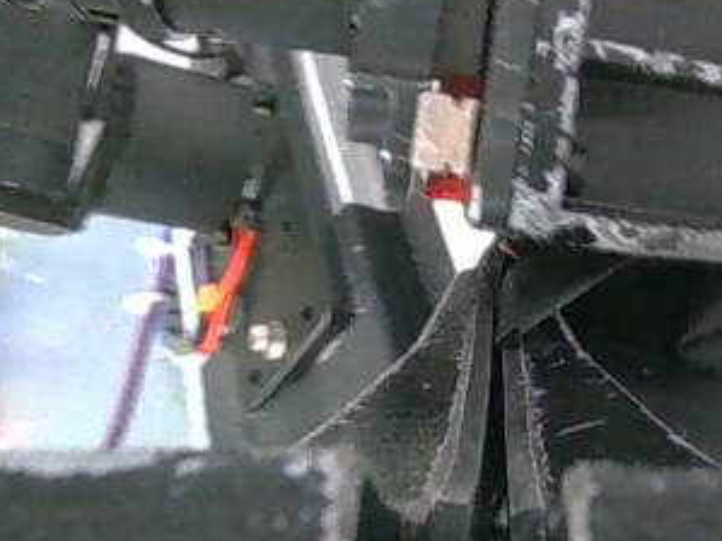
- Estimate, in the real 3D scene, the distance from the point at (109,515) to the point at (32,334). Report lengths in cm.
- About 71.5 centimetres, straight-line.
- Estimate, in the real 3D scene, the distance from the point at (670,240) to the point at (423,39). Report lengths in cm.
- About 4.3 centimetres, straight-line.
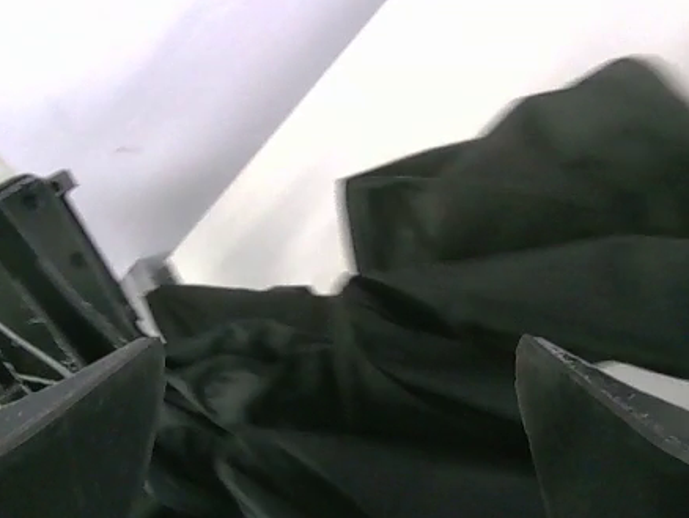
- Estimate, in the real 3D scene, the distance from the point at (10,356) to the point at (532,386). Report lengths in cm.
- About 23.8 centimetres, straight-line.
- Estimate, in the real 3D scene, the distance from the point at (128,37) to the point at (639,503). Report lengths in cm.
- About 76.5 centimetres, straight-line.
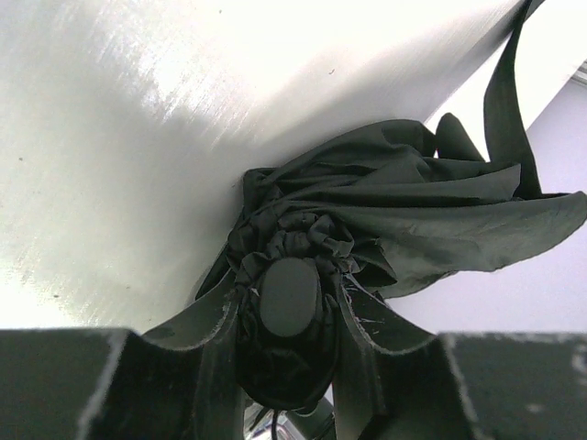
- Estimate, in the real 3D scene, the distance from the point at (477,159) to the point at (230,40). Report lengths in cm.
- About 17.0 centimetres, straight-line.
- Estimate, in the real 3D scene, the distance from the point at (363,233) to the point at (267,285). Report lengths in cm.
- About 6.3 centimetres, straight-line.
